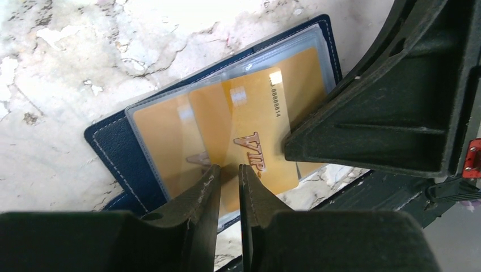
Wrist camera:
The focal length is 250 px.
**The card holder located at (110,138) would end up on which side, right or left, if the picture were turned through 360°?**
left

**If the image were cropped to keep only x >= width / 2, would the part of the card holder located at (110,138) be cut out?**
yes

